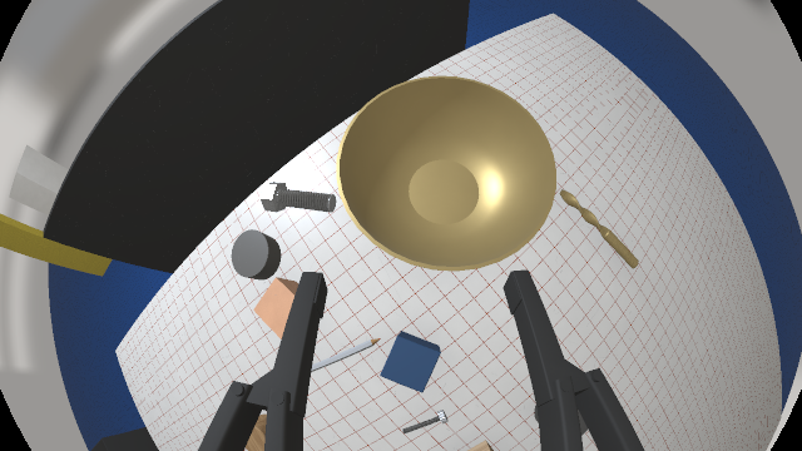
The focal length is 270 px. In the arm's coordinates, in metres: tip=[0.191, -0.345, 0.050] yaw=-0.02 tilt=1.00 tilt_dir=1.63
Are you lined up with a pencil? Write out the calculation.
Pencil: at (345, 355)
Going straight down, the gripper lands at: (423, 292)
Gap right in the image: about -0.076 m
Gap up in the image: about -0.064 m
Image right, in the arm's axes = (cos(yaw), sin(yaw)) = (cos(-0.02), sin(-0.02)) = (1.000, -0.020)
Image up, in the arm's axes = (-sin(yaw), cos(yaw)) = (0.020, 1.000)
Move = gap right * image right + gap up * image up = -0.076 * (1.000, -0.020) + (-0.064) * (0.020, 1.000) = (-0.077, -0.062) m
Goal = tip + move = (0.191, -0.345) + (-0.077, -0.062) = (0.114, -0.407) m
Distance to move = sqrt((-0.077)^2 + (-0.062)^2) = 0.099 m
Lined up (within 0.02 m)? 0.099 >= 0.02, so no
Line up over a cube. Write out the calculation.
Cube: at (277, 305)
Going straight down, the gripper lands at: (423, 292)
Gap right in the image: about -0.132 m
Gap up in the image: about -0.017 m
Image right, in the arm's axes = (cos(yaw), sin(yaw)) = (cos(-0.02), sin(-0.02)) = (1.000, -0.020)
Image up, in the arm's axes = (-sin(yaw), cos(yaw)) = (0.020, 1.000)
Move = gap right * image right + gap up * image up = -0.132 * (1.000, -0.020) + (-0.017) * (0.020, 1.000) = (-0.132, -0.014) m
Goal = tip + move = (0.191, -0.345) + (-0.132, -0.014) = (0.059, -0.359) m
Distance to move = sqrt((-0.132)^2 + (-0.014)^2) = 0.133 m
Already lined up (within 0.02 m)? 0.133 >= 0.02, so no
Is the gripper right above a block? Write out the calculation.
Block: at (411, 361)
Going straight down, the gripper lands at: (423, 292)
Gap right in the image: about -0.009 m
Gap up in the image: about -0.059 m
Image right, in the arm's axes = (cos(yaw), sin(yaw)) = (cos(-0.02), sin(-0.02)) = (1.000, -0.020)
Image up, in the arm's axes = (-sin(yaw), cos(yaw)) = (0.020, 1.000)
Move = gap right * image right + gap up * image up = -0.009 * (1.000, -0.020) + (-0.059) * (0.020, 1.000) = (-0.010, -0.059) m
Goal = tip + move = (0.191, -0.345) + (-0.010, -0.059) = (0.181, -0.404) m
Distance to move = sqrt((-0.010)^2 + (-0.059)^2) = 0.060 m
Lined up (within 0.02 m)? 0.060 >= 0.02, so no
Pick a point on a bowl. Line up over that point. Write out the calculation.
Bowl: at (446, 173)
Going straight down, the gripper lands at: (423, 292)
Gap right in the image: about 0.029 m
Gap up in the image: about 0.125 m
Image right, in the arm's axes = (cos(yaw), sin(yaw)) = (cos(-0.02), sin(-0.02)) = (1.000, -0.020)
Image up, in the arm's axes = (-sin(yaw), cos(yaw)) = (0.020, 1.000)
Move = gap right * image right + gap up * image up = 0.029 * (1.000, -0.020) + 0.125 * (0.020, 1.000) = (0.032, 0.124) m
Goal = tip + move = (0.191, -0.345) + (0.032, 0.124) = (0.223, -0.221) m
Distance to move = sqrt(0.032^2 + 0.124^2) = 0.128 m
Already lined up (within 0.02 m)? 0.128 >= 0.02, so no
